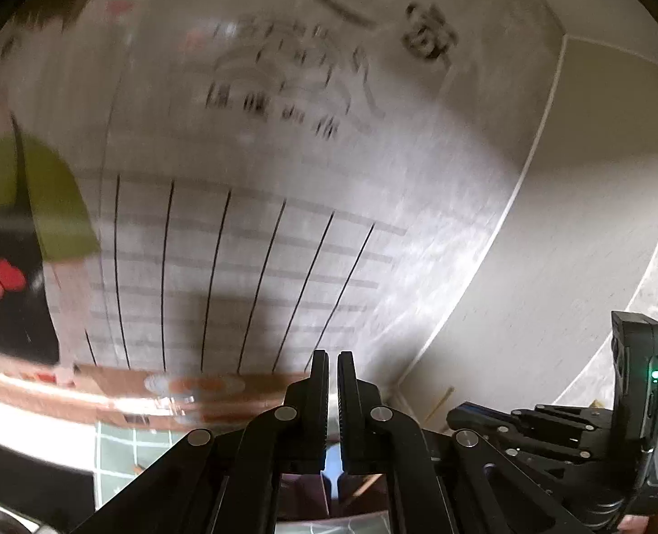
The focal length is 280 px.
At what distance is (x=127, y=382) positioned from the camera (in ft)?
0.735

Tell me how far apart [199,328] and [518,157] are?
39.3 centimetres

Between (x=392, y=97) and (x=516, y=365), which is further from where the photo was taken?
(x=516, y=365)

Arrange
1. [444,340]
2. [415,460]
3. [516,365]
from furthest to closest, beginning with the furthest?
[444,340], [516,365], [415,460]

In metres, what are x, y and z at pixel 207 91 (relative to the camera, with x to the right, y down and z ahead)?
(-0.074, -0.110, 0.135)

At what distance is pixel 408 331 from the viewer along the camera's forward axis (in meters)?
0.351

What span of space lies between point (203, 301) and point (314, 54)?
20.6cm

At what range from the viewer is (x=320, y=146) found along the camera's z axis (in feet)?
0.604

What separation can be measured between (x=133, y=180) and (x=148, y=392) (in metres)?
0.232

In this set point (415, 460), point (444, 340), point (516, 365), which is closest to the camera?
point (415, 460)

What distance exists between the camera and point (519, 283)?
0.275 metres

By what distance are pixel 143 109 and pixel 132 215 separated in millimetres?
73

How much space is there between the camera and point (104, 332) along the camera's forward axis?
188 mm

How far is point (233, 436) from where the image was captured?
69mm

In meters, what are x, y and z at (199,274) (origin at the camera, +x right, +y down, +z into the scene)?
(-0.102, 0.005, 0.201)

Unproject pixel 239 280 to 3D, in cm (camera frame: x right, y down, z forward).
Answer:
(-7.3, 1.1, 21.9)

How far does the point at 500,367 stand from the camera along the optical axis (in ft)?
0.916

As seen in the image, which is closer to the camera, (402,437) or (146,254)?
(402,437)

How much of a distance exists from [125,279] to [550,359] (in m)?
0.416

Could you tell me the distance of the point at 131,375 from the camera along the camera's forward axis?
0.729ft

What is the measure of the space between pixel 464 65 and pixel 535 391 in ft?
1.126

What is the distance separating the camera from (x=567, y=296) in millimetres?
217

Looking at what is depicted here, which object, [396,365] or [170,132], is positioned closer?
[170,132]
